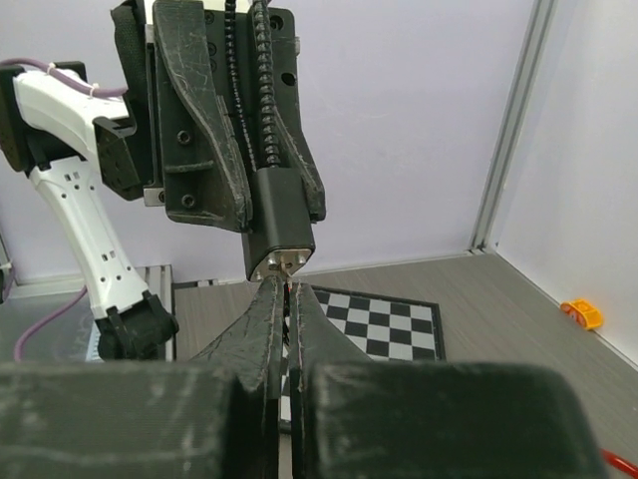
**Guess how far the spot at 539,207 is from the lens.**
89.7 cm

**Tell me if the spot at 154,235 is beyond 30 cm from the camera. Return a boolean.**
true

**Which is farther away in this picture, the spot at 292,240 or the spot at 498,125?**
the spot at 498,125

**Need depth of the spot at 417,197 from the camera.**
96.9 cm

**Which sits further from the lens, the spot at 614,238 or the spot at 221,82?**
the spot at 614,238

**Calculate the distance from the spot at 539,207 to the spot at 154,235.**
77.9 cm

